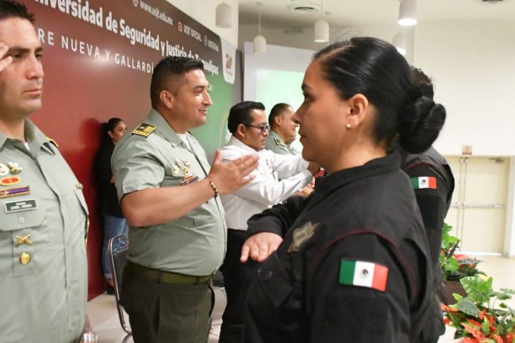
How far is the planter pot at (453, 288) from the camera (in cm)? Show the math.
Endpoints: (438, 293), (466, 293)
Actual size ≈ 20.5 cm
Size in the image = 466 − 438 = 28 px
Focal length ≈ 500 px
Distance = focal length × actual size / size in the image = 500 × 20.5 / 28 = 366.1 cm
